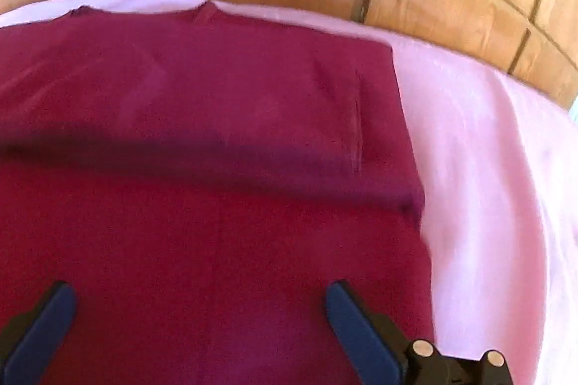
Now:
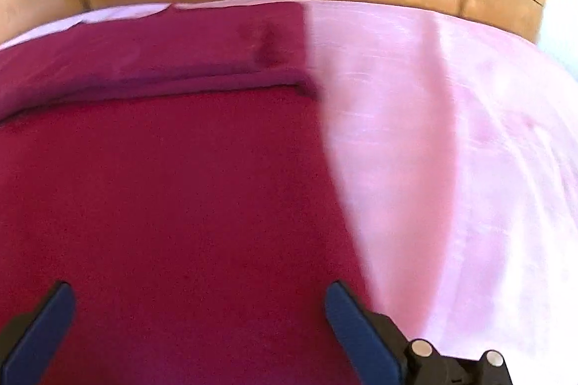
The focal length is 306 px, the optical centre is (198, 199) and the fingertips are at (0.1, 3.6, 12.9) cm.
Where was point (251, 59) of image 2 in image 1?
[350, 149]
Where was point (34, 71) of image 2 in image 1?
out of view
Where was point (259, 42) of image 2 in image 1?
[355, 116]
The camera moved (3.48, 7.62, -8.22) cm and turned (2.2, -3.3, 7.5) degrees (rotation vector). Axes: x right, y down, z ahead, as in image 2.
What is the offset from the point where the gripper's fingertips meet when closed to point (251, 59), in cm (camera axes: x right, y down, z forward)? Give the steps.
Match in image 1: (350, 149)
Lens distortion: large, but it mostly cancels out here
Without the rotation = (350, 149) rotated by (-2.2, 3.3, -7.5) degrees = (364, 139)
Disparity in x = 364 - 251 = 113 px
Pixels from centre = 364 - 198 = 166 px
Depth = (focal length · move right - pixels from centre · move ahead) / disparity = (306 · 3.48 - 166 · (-8.22)) / 113 = (1064.88 - (-1364.52)) / 113 = 2429.4 / 113 = 21.5 cm
Right of the camera ≈ 4.0 cm
Down from the camera ≈ -10.8 cm
From the fingertips = (right, down, depth) - fingertips = (4.0, -10.8, 21.5) - (0.1, 3.6, 12.9) = (3.9, -14.4, 8.6) cm
Would the fingertips close on that exact spot? no
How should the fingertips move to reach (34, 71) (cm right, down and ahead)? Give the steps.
Match in image 1: out of view, so can't triangulate
Estimated depth ≈ 25.1 cm
Right of the camera ≈ -16.2 cm
Down from the camera ≈ -12.6 cm
From the fingertips = (right, down, depth) - fingertips = (-16.2, -12.6, 25.1) - (0.1, 3.6, 12.9) = (-16.3, -16.2, 12.2) cm
Would the fingertips close on that exact spot? no
